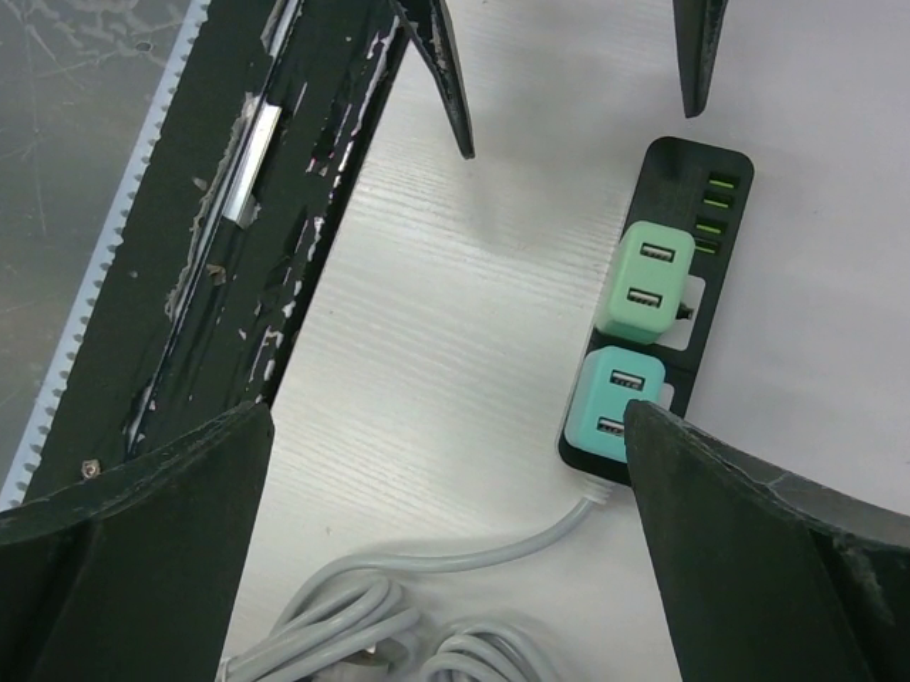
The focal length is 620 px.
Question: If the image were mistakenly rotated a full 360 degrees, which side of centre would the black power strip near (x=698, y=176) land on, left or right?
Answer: Right.

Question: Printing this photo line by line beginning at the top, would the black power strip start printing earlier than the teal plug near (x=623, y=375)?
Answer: Yes.

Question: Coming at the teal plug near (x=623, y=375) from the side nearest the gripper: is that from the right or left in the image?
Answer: Left.

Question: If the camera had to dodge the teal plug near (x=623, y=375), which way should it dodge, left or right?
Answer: Left.

